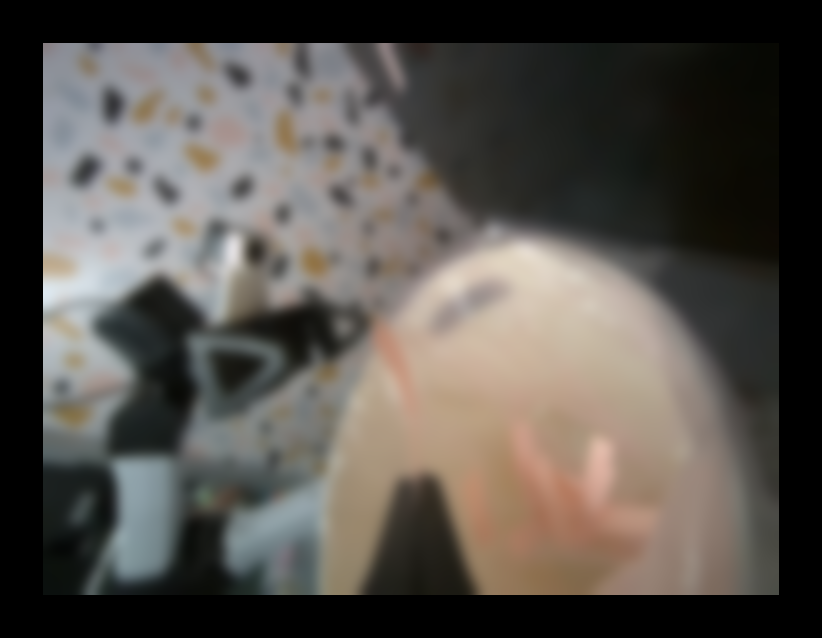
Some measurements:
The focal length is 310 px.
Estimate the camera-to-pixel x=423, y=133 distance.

~37.0 cm.

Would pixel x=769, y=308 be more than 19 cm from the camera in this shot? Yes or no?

Yes.

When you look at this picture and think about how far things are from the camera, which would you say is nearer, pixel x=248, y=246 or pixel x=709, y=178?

Pixel x=709, y=178.

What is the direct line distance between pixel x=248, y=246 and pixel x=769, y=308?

~50.3 cm.

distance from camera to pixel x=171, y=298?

~30.6 cm.

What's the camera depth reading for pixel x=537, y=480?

~30.0 cm.

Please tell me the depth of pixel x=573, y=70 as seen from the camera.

~16.9 cm.

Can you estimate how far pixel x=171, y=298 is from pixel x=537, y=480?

~39.3 cm.

